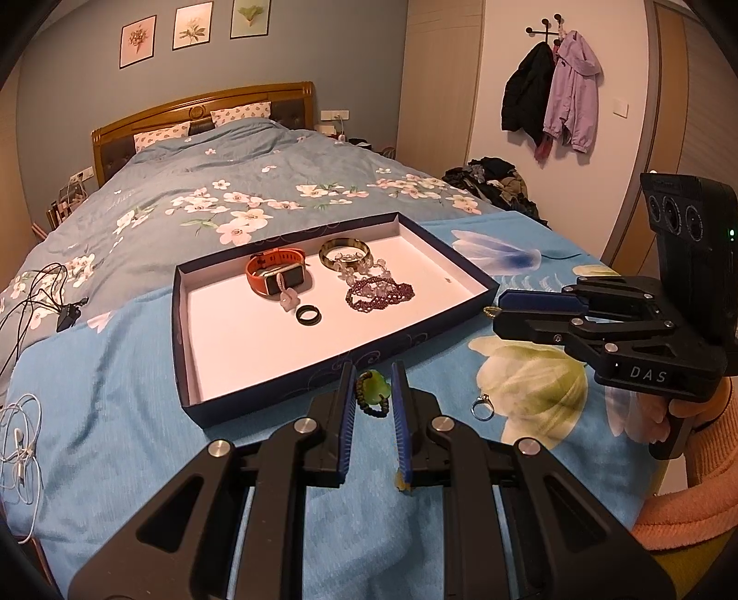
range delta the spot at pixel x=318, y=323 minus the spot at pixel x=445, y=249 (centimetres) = -7.4
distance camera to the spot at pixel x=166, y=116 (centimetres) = 128.8
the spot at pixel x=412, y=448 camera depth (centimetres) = 7.3
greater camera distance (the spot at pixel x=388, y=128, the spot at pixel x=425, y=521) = spot at pixel x=388, y=128
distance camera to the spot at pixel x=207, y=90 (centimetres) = 139.7
